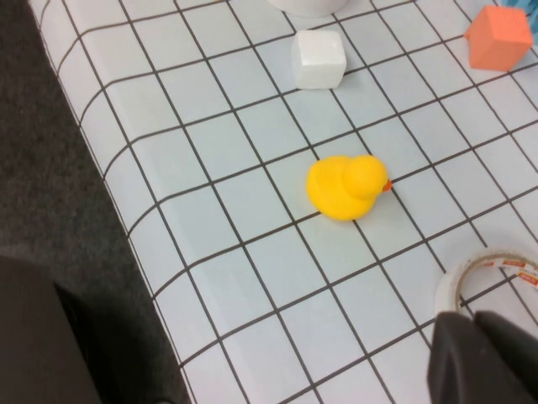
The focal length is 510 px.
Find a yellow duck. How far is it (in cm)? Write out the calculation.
Pixel: (345, 188)
Opposite edges: (346, 155), (348, 220)
Apparent size = √((348 − 346)² + (220 − 155)²) = 65 px
Physical size ≈ 4.6 cm
Distance = focal length × physical size ÷ apparent size = 510 × 4.6 ÷ 65 = 36.1 cm
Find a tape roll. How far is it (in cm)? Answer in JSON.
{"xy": [471, 273], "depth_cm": 35.8}
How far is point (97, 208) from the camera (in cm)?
106.8
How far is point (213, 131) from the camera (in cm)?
37.8
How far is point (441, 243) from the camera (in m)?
0.372
